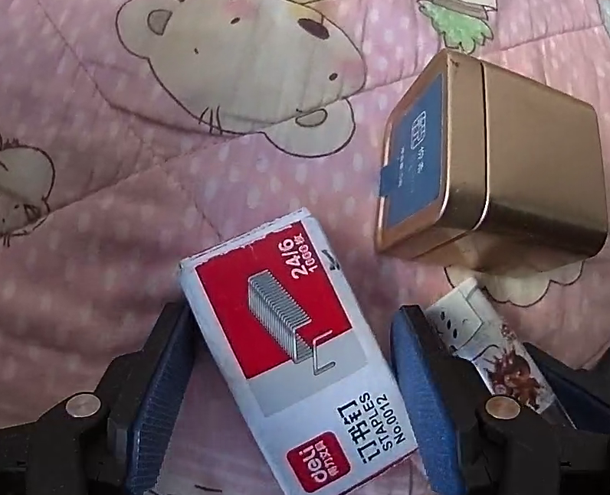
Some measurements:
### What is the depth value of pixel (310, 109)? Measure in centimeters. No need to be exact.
14 centimeters or so.

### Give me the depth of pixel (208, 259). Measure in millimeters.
It's 112 millimeters away.

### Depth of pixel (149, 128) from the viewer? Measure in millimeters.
Roughly 132 millimeters from the viewpoint.

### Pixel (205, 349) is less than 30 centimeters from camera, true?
yes

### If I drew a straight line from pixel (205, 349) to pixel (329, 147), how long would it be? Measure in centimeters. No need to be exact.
Roughly 7 centimeters.

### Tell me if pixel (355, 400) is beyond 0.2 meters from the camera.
no

